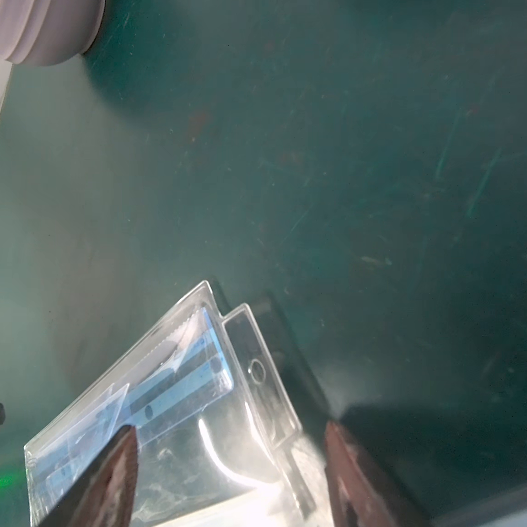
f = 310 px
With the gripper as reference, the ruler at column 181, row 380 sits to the left.
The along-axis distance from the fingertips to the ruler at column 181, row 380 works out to 5 cm.
